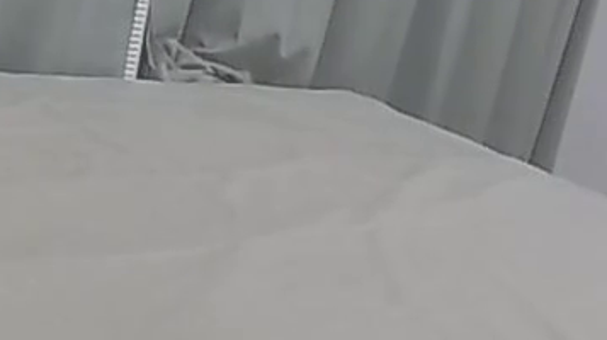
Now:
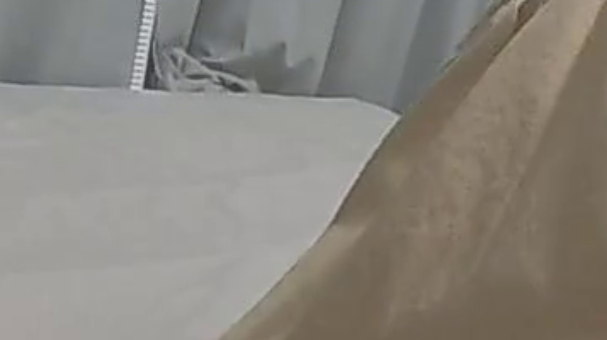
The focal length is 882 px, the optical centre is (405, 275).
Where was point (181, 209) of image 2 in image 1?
[171, 199]
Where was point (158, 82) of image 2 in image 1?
[152, 72]
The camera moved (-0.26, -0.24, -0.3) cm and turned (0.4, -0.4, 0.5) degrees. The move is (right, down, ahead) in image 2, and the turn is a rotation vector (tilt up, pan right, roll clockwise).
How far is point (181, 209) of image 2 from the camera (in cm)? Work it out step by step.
In image 1: (171, 199)
Lens distortion: small
With the camera's turn undone = (171, 199) rotated by (-0.4, 0.4, -0.5) degrees = (177, 207)
Disparity in x = 177 - 181 = -4 px, too small to triangulate
Depth: about 78.9 cm
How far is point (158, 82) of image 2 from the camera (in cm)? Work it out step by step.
In image 1: (152, 72)
Lens distortion: too large to triangulate
Depth: about 144.5 cm
